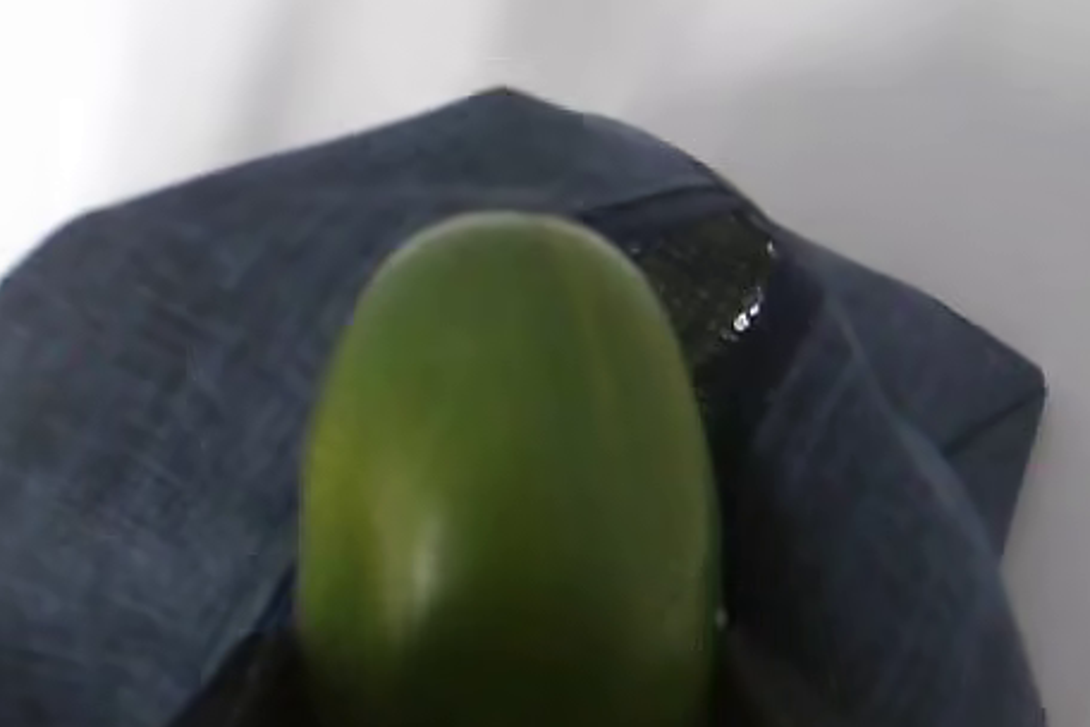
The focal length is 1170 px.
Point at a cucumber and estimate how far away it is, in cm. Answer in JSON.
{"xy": [510, 589], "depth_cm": 9.3}
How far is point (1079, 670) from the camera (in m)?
0.243
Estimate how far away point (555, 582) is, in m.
0.093
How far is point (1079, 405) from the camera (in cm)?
24.2
